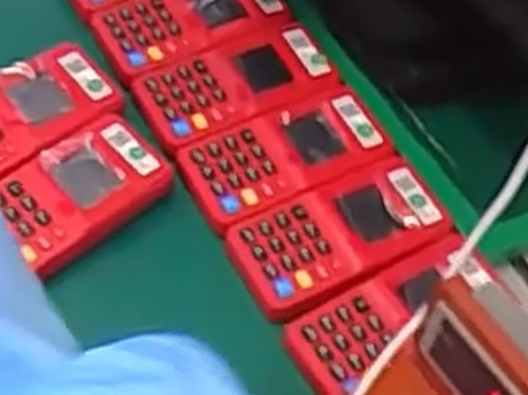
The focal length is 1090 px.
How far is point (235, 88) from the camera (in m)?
0.67
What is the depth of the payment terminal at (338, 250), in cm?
62.5
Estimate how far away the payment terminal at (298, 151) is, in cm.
65.4
